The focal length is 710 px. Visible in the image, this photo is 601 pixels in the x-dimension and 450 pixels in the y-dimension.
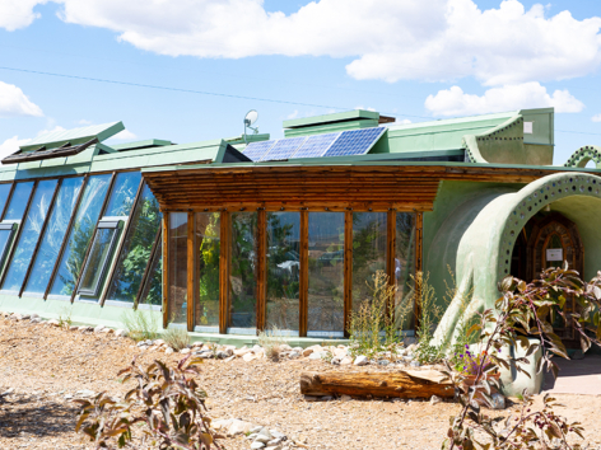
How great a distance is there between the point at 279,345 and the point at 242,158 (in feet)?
14.6

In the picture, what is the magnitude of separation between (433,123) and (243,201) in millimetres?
5793

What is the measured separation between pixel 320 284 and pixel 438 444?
14.9ft

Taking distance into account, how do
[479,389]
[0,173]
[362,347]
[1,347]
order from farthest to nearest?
[0,173] → [1,347] → [362,347] → [479,389]

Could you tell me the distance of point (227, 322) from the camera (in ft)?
36.9

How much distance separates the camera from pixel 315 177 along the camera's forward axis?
10659 millimetres

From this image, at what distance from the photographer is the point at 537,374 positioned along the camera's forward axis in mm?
8442

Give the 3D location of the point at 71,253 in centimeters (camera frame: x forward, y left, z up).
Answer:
(1510, 490, -61)

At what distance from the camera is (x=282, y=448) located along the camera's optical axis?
643 centimetres

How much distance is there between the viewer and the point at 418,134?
15190 mm

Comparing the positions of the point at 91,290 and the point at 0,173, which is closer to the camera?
the point at 91,290

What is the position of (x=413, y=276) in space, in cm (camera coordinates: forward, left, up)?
(1102, -176, -81)

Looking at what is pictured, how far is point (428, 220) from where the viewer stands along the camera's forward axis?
36.7 ft

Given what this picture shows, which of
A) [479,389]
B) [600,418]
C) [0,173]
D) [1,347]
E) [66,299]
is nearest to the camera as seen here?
[479,389]

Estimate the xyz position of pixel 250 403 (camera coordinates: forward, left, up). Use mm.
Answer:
(8360, 597, -2123)

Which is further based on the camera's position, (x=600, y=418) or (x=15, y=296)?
(x=15, y=296)

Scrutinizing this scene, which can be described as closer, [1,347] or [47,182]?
[1,347]

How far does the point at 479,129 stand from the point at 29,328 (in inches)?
389

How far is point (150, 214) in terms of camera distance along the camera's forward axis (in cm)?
1337

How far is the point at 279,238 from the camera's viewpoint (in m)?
11.1

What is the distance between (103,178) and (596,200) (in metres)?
9.78

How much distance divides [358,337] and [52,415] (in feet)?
14.4

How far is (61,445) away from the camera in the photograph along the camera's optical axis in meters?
6.54
